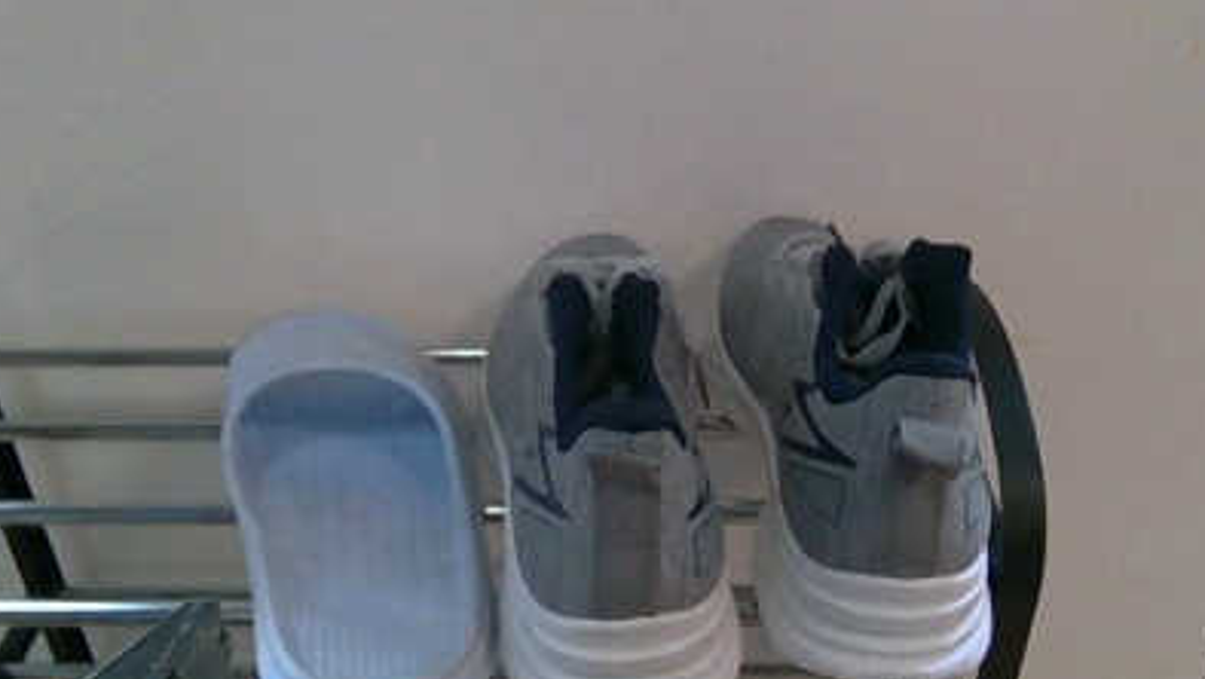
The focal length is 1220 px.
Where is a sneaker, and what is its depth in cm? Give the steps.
Position in the image: (619, 619)
Edges: (507, 489), (708, 476)
Size in pixels = √((708 − 507)² + (489 − 476)²) = 201 px
Physical size ≈ 7.1 cm
Depth = focal length × physical size ÷ size in pixels = 1220 × 7.1 ÷ 201 = 43.1 cm
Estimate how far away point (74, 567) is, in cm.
74.3
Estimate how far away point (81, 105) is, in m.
0.58
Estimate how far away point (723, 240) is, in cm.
61.6
